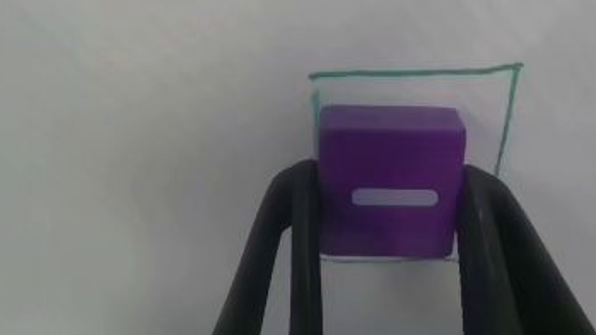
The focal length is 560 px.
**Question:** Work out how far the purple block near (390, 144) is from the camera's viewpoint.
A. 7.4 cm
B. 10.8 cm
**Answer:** B.

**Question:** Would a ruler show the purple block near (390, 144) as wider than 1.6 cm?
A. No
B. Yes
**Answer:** B.

